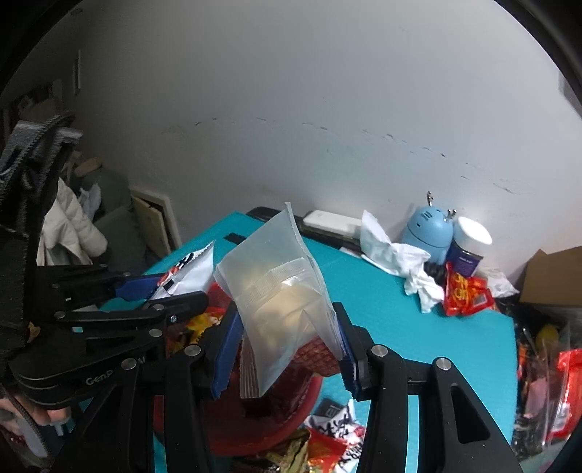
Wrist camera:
The distance between the camera and the surface at (x=413, y=415) comes out to 16cm.
By my estimate, the surface at (x=262, y=192) is 50cm from the camera.
Of the surface at (x=321, y=92) and the surface at (x=443, y=279), the more distant from the viewpoint is the surface at (x=321, y=92).
From the viewpoint of this photo, the surface at (x=424, y=283) is 27cm away.
The distance between the lens and the surface at (x=401, y=361) is 7cm.
